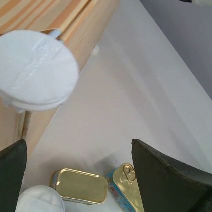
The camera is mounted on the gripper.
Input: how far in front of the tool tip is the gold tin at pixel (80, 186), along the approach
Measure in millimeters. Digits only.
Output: 49
